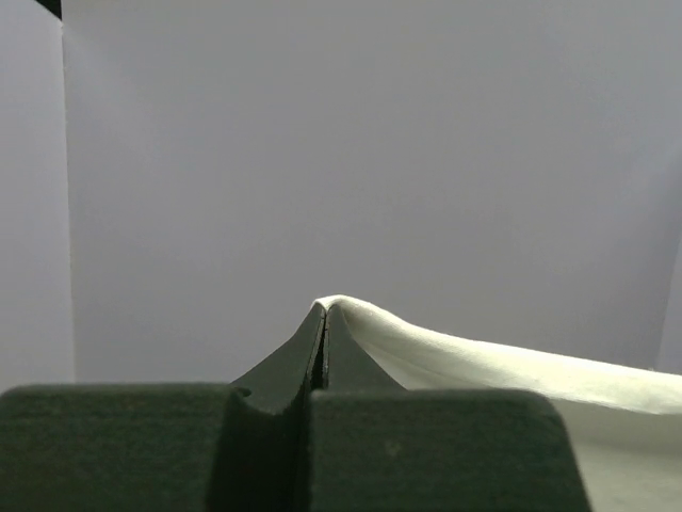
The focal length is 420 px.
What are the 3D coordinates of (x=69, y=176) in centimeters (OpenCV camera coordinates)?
(-44.2, -13.6, 66.6)

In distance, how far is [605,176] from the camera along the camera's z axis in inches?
32.38

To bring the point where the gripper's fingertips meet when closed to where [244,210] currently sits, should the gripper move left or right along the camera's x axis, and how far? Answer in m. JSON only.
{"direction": "left", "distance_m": 0.161}

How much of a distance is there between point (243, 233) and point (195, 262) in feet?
0.316

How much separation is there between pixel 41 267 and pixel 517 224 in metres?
0.806

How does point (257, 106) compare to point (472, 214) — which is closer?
point (257, 106)

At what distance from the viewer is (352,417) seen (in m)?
0.032

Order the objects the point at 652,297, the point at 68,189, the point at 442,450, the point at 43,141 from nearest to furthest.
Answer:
1. the point at 442,450
2. the point at 43,141
3. the point at 68,189
4. the point at 652,297

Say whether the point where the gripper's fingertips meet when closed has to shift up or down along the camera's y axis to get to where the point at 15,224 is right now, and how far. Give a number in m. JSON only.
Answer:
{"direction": "up", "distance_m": 0.068}

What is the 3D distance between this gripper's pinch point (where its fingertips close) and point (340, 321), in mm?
25

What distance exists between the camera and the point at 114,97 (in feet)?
2.147

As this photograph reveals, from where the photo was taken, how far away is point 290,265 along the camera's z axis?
28.81 inches

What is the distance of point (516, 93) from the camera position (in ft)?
2.467

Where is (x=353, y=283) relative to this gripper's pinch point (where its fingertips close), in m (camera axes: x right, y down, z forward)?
(0.023, 0.021, 0.607)

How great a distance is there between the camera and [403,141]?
72.3 centimetres

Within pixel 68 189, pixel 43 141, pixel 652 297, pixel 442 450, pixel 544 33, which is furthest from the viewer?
pixel 652 297

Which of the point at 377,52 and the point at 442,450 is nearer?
the point at 442,450

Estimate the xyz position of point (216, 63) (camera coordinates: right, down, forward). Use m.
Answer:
(-0.202, -0.314, 0.658)

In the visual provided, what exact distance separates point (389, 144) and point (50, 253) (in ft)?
1.855

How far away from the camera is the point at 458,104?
73.2 centimetres

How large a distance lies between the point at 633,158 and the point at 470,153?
14.22 inches

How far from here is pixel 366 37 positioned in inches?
26.67

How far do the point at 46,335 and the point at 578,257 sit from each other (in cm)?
95.5

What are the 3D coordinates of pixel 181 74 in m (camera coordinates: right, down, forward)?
(-0.257, -0.297, 0.657)

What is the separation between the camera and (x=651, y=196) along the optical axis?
0.853 meters

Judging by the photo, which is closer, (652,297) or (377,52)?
(377,52)

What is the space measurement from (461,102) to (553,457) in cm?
78.5
